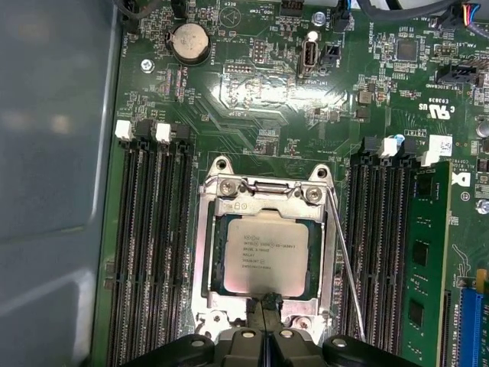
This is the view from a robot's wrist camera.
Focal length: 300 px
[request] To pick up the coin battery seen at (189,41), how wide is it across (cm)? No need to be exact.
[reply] 2 centimetres.
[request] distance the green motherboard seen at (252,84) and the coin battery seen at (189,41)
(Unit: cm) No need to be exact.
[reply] 4 centimetres.
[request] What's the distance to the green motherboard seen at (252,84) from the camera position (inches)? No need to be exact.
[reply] 7 inches.
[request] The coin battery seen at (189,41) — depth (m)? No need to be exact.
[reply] 0.17 metres.
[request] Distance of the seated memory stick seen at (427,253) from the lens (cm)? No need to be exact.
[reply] 15 centimetres.
